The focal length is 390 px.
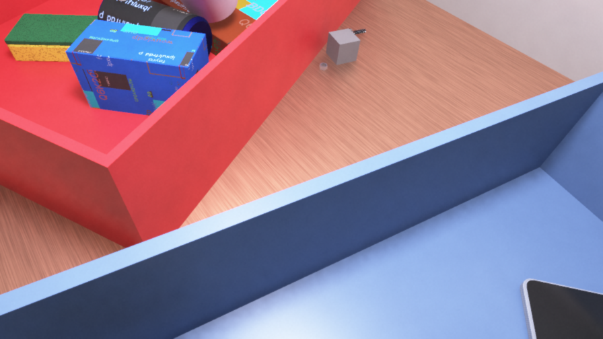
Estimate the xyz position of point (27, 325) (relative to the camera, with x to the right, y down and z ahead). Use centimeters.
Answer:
(-13.1, 7.4, 18.5)

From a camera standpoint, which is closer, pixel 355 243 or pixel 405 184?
pixel 405 184

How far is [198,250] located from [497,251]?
269 mm

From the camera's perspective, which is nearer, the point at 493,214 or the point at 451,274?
the point at 451,274

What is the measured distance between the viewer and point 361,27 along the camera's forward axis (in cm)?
58.3

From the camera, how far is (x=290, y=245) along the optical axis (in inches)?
10.23

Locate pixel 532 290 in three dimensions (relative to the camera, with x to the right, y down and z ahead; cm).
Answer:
(18.8, 9.9, 31.4)

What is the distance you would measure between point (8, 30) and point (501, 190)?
633 mm

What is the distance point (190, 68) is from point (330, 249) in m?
0.220

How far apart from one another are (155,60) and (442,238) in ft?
1.037

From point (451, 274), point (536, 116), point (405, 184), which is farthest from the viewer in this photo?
point (451, 274)

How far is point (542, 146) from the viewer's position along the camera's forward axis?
36.9 centimetres

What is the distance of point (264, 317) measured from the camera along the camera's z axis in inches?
11.54

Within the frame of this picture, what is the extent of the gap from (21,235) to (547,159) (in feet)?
1.656

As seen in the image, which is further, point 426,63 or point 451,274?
point 426,63

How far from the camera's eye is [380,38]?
22.38 inches

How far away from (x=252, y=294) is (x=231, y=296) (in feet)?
0.065

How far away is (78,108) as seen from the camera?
1.389 feet

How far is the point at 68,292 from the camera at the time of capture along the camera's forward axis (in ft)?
0.597

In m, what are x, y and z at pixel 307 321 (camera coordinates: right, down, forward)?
(0.004, 0.115, 0.294)

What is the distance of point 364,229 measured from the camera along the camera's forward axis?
0.303 metres

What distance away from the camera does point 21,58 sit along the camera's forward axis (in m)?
0.464

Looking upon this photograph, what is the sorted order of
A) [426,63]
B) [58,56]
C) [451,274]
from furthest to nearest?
[426,63]
[58,56]
[451,274]
